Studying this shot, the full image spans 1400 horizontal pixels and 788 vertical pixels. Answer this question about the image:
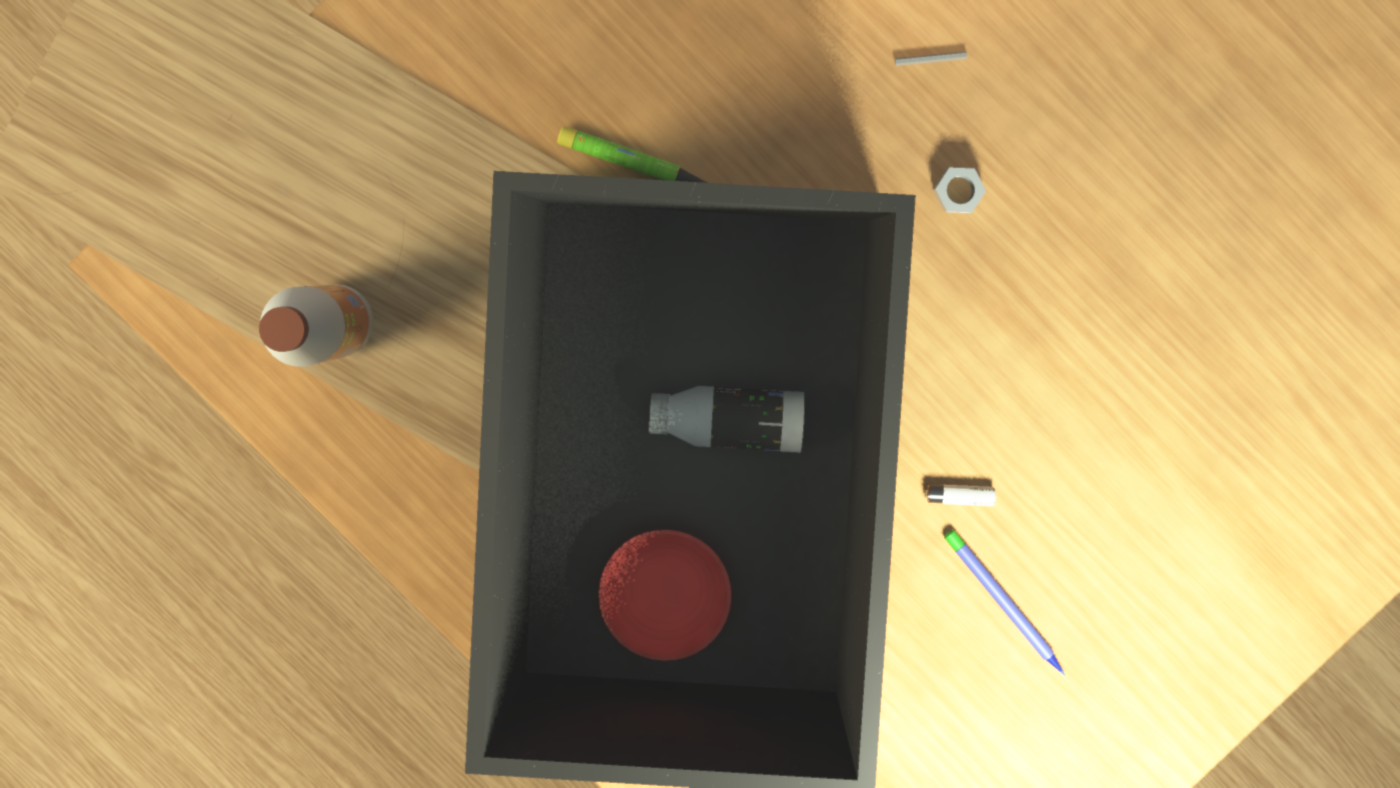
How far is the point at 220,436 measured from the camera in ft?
6.332

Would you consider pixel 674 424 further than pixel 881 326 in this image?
Yes

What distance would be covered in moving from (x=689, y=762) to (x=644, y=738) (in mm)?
56

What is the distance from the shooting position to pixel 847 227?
123.1 cm

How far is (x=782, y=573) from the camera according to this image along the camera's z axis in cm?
125.3

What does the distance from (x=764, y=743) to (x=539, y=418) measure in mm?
304

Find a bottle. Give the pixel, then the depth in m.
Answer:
(315,324), 1.116 m

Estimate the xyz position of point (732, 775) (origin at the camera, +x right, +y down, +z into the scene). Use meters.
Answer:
(0.021, 0.241, 1.044)

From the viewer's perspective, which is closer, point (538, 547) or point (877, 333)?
point (877, 333)

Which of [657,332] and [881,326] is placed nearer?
[881,326]

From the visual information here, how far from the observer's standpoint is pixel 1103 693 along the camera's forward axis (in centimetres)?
126.1

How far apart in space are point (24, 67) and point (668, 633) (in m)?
1.141

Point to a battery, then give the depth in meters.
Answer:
(961,494), 1.237 meters

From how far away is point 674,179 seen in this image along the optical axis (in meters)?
1.223

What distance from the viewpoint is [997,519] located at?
1.252 m

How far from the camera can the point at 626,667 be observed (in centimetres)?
126.1

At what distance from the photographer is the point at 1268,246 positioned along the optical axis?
48.51 inches

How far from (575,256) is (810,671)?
361mm

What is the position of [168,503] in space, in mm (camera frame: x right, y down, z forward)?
(-623, 128, 1937)
